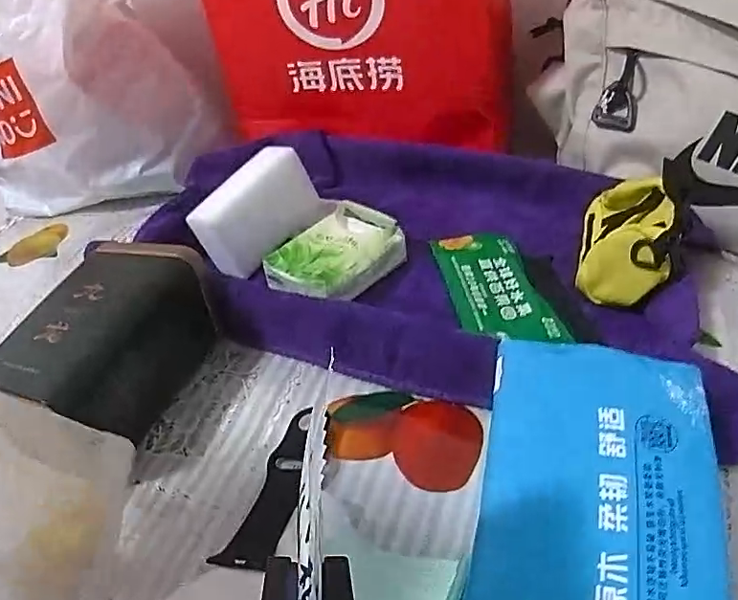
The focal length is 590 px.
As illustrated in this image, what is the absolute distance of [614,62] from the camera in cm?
38.8

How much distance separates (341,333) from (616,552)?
0.18 meters

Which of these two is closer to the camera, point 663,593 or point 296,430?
point 663,593

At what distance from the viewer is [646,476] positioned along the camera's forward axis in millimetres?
171

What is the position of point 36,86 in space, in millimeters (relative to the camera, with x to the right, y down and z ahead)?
(-260, -190, 407)

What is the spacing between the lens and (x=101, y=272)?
30.0 centimetres

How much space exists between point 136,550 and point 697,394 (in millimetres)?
245

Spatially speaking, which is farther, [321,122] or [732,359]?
[321,122]

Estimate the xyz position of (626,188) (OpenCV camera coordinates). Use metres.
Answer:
(0.168, -0.079, 0.358)

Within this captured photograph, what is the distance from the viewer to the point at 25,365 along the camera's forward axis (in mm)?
245

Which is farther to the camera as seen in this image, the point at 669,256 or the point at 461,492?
the point at 669,256

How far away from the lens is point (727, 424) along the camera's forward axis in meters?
0.24

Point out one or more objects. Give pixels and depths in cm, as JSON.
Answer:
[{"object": "pouch", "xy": [36, 482], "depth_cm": 18.2}, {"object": "blue tissue pack", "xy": [601, 530], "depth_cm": 15.8}]

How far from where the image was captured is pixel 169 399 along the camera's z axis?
29.6 cm

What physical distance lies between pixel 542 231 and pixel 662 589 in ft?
0.95

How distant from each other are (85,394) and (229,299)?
0.342 feet

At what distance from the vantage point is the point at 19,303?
409 mm

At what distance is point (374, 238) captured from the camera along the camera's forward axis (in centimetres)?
35.4
